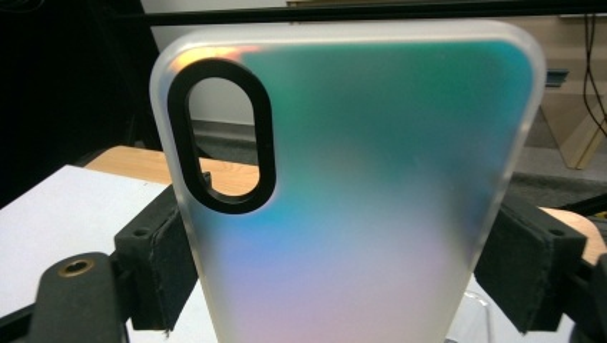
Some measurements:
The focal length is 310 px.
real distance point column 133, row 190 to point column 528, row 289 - 51.9 cm.
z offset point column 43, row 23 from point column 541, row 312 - 99.1 cm.
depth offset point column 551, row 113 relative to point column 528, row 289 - 142.7 cm.
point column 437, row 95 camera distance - 5.2 cm.
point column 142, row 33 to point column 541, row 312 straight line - 152.7 cm.
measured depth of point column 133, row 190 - 48.1 cm.
